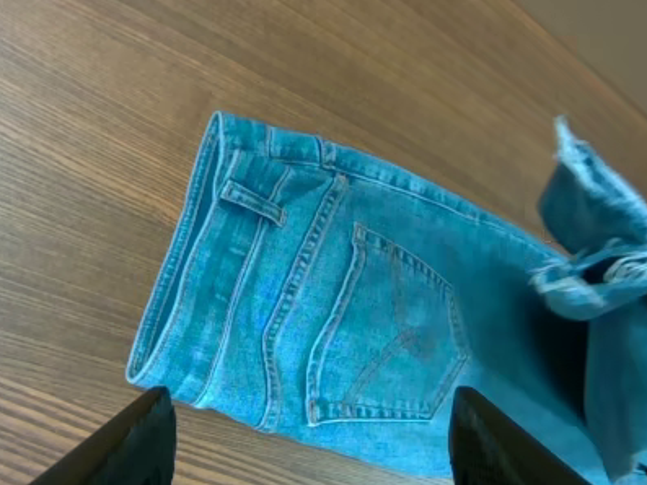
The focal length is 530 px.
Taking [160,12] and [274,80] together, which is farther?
[274,80]

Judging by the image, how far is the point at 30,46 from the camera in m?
0.32

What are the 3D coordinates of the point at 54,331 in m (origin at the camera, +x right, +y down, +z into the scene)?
(-0.157, 0.052, 0.307)

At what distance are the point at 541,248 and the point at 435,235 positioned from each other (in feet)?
0.44

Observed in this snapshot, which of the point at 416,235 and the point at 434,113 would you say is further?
the point at 434,113

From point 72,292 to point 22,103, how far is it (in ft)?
0.39

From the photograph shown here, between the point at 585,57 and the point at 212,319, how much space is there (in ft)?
1.71

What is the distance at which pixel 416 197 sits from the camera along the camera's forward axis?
0.44 meters

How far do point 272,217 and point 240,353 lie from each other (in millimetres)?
95

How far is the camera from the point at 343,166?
40.9 cm

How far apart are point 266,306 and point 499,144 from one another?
29.7cm

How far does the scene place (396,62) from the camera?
1.517ft

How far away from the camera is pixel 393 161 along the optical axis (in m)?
0.45

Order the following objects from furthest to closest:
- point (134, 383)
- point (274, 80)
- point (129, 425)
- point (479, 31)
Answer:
point (479, 31) → point (274, 80) → point (134, 383) → point (129, 425)

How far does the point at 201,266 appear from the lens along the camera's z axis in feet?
1.14

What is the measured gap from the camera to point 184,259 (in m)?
0.35

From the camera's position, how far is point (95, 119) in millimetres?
333

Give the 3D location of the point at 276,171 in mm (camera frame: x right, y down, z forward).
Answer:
(-34, -51, 378)

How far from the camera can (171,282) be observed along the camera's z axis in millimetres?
341

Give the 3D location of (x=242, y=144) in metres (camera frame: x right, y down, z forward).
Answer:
(-0.058, -0.070, 0.374)

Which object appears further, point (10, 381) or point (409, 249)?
point (409, 249)

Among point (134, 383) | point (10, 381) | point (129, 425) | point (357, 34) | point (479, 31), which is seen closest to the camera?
point (129, 425)

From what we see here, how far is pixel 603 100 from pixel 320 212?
1.386 feet
